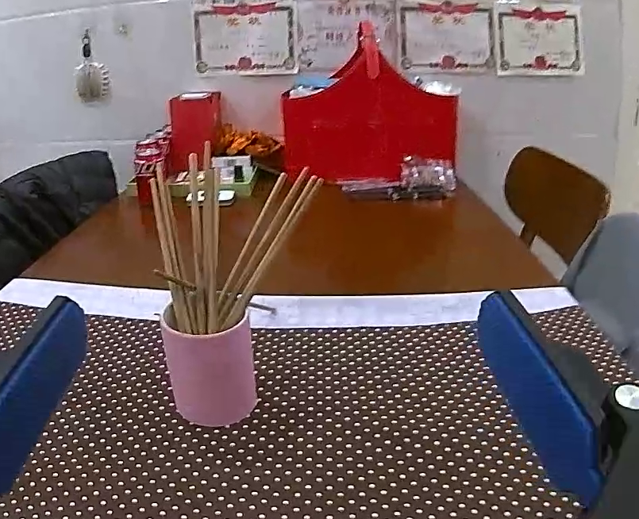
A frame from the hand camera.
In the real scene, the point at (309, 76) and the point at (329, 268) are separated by 68.6 cm, point to point.
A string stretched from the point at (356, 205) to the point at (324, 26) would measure 51.5 cm.
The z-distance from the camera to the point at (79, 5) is 112.8 cm.
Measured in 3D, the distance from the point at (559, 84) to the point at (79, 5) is 141.0 cm.
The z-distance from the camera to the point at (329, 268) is 75.6 cm.
